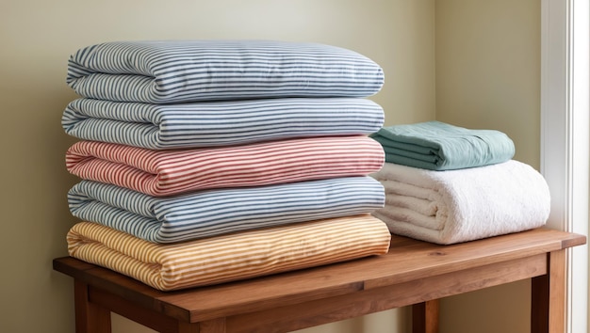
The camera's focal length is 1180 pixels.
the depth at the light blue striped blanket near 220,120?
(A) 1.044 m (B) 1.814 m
B
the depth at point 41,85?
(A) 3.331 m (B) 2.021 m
B
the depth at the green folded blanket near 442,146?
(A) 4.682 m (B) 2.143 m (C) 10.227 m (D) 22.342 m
B
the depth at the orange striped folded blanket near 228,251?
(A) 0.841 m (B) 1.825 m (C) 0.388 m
B
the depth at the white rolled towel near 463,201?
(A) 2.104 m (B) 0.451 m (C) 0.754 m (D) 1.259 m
A
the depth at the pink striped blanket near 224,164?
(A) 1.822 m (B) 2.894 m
A
